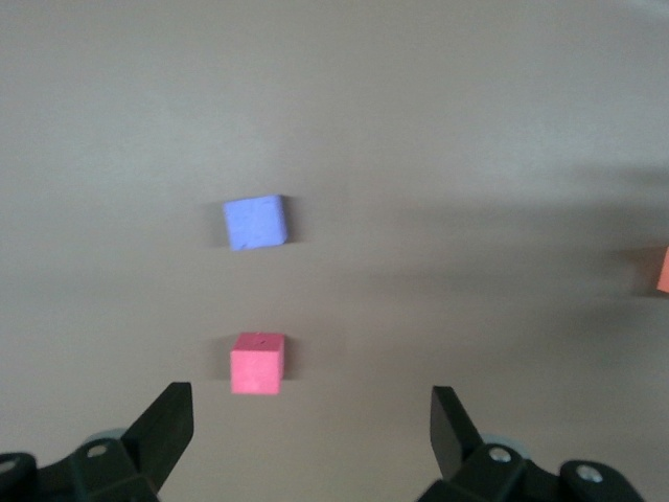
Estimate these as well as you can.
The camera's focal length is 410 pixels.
Operator: Moving the purple-blue cube at pixel (253, 223) toward the pinkish-red cube at pixel (255, 364): up or down, as seen in the picture?
Robot: down
Operator: Quick check: is the end effector to the right of the pinkish-red cube at pixel (255, 364)?
Robot: yes
Operator: To back off from the purple-blue cube at pixel (253, 223), should the gripper slide right or left?
Robot: right
